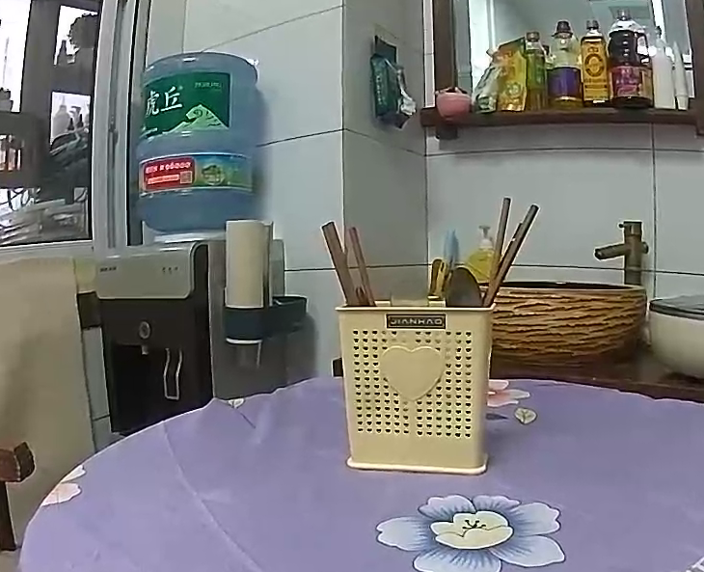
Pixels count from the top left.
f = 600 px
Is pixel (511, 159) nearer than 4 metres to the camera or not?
Yes
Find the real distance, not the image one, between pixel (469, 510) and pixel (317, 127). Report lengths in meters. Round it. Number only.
0.99
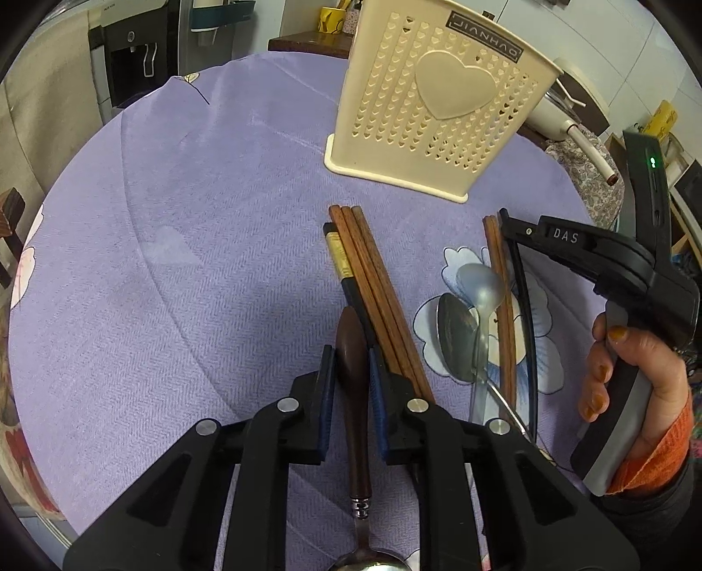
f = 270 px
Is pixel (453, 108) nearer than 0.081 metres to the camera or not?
No
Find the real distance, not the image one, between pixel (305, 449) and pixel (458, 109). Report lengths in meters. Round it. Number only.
0.20
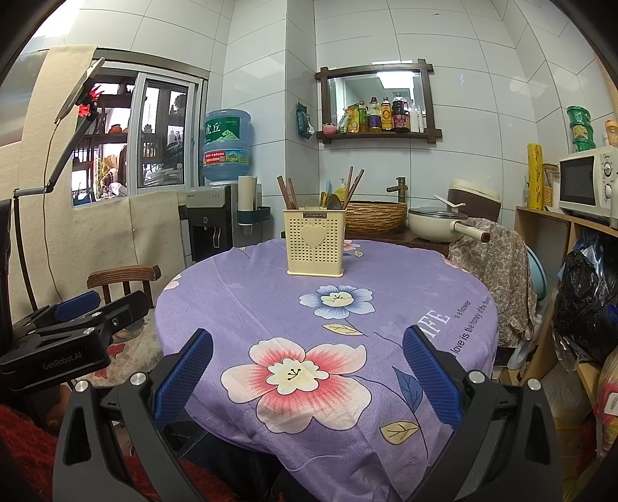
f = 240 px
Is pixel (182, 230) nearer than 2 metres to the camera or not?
Yes
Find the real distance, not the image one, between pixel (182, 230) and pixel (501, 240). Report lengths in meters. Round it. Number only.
1.55
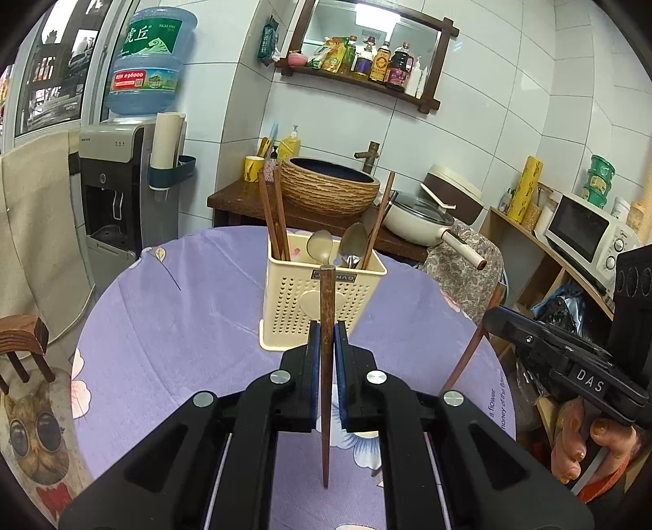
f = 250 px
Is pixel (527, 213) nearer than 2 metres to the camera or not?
Yes
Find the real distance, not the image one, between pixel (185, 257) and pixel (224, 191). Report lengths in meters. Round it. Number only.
0.48
